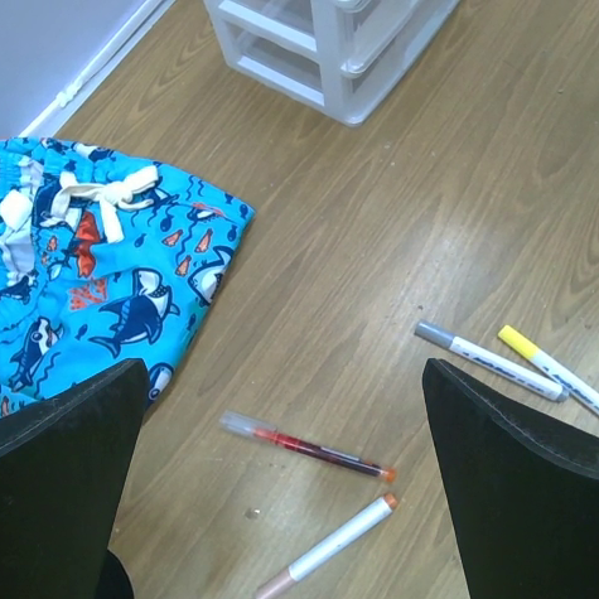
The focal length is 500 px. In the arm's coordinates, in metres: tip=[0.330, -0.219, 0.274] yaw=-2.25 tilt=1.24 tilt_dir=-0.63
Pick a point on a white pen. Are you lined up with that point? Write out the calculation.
White pen: at (431, 333)
Spot straight below the gripper: (342, 447)
Gap right in the picture: about 0.075 m
Gap up in the picture: about 0.086 m
Picture right, in the arm's axes = (cos(yaw), sin(yaw)) = (cos(-2.25), sin(-2.25)) = (-0.628, -0.778)
Picture up, in the arm's axes = (-sin(yaw), cos(yaw)) = (0.778, -0.628)
Move = gap right * picture right + gap up * picture up = 0.075 * (-0.628, -0.778) + 0.086 * (0.778, -0.628) = (0.020, -0.112) m
Goal = tip + move = (0.330, -0.219) + (0.020, -0.112) = (0.350, -0.331) m
Distance to move = sqrt(0.020^2 + (-0.112)^2) = 0.114 m
Lined up (within 0.02 m)? 0.114 >= 0.02, so no
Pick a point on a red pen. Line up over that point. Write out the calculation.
Red pen: at (249, 428)
Spot straight below the gripper: (342, 447)
Gap right in the picture: about -0.073 m
Gap up in the picture: about 0.016 m
Picture right, in the arm's axes = (cos(yaw), sin(yaw)) = (cos(-2.25), sin(-2.25)) = (-0.628, -0.778)
Picture up, in the arm's axes = (-sin(yaw), cos(yaw)) = (0.778, -0.628)
Move = gap right * picture right + gap up * picture up = -0.073 * (-0.628, -0.778) + 0.016 * (0.778, -0.628) = (0.058, 0.047) m
Goal = tip + move = (0.330, -0.219) + (0.058, 0.047) = (0.388, -0.172) m
Distance to move = sqrt(0.058^2 + 0.047^2) = 0.075 m
Lined up already (within 0.02 m)? 0.075 >= 0.02, so no
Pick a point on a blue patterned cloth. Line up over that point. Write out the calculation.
Blue patterned cloth: at (81, 259)
Spot straight below the gripper: (342, 447)
Gap right in the picture: about -0.219 m
Gap up in the picture: about 0.158 m
Picture right, in the arm's axes = (cos(yaw), sin(yaw)) = (cos(-2.25), sin(-2.25)) = (-0.628, -0.778)
Picture up, in the arm's axes = (-sin(yaw), cos(yaw)) = (0.778, -0.628)
Move = gap right * picture right + gap up * picture up = -0.219 * (-0.628, -0.778) + 0.158 * (0.778, -0.628) = (0.260, 0.071) m
Goal = tip + move = (0.330, -0.219) + (0.260, 0.071) = (0.590, -0.148) m
Distance to move = sqrt(0.260^2 + 0.071^2) = 0.270 m
Lined up already (within 0.02 m)? 0.270 >= 0.02, so no
